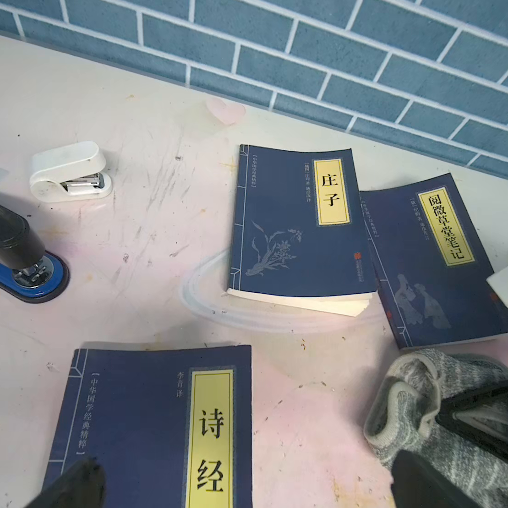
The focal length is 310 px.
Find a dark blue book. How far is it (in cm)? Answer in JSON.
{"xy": [155, 413], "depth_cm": 20.8}
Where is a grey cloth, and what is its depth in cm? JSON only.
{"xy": [427, 375], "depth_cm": 25.0}
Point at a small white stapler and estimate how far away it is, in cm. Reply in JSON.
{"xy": [69, 177], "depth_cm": 26.5}
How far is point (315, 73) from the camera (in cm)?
40.5
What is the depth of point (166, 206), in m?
0.31
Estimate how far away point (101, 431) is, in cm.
20.4
